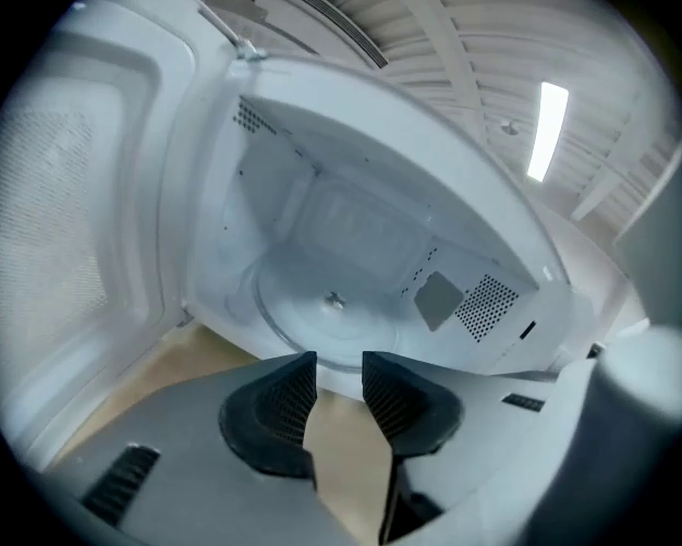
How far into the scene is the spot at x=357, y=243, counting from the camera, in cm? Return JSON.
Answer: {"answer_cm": 33.6}
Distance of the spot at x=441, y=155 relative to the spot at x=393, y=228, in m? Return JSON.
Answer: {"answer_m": 0.244}
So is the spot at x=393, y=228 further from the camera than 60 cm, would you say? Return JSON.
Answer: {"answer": false}
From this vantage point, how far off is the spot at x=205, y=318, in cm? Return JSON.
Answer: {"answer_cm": 15.5}
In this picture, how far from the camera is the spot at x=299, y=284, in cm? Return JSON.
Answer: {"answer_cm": 25.4}
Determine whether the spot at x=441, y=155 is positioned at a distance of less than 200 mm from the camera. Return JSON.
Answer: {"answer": true}
